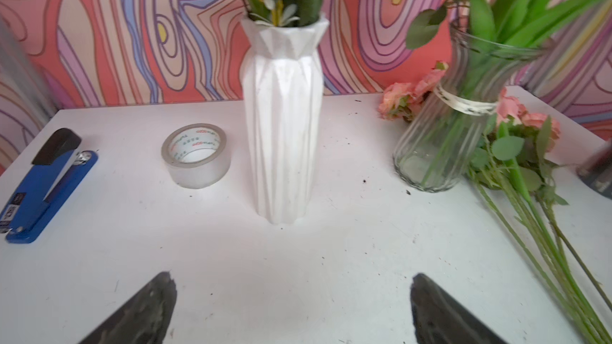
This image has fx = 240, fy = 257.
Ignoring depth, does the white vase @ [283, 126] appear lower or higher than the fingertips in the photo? Higher.
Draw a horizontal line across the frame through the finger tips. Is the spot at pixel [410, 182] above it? Yes.
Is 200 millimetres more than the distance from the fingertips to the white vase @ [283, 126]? Yes.
